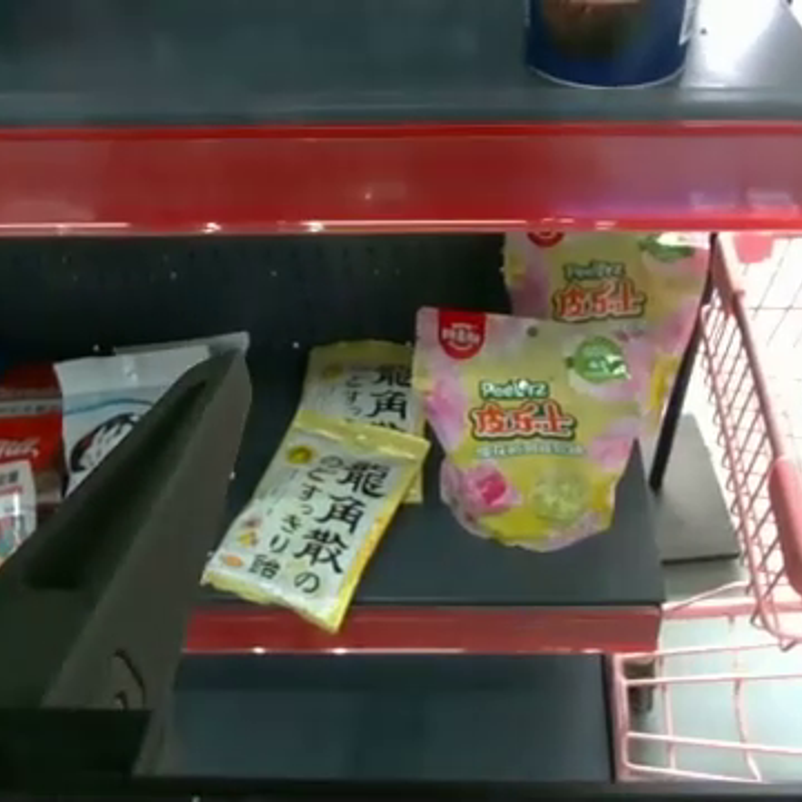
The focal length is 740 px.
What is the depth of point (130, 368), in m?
0.695
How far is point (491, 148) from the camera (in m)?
0.273
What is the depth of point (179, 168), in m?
0.279
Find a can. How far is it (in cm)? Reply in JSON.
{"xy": [602, 43], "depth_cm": 26.8}
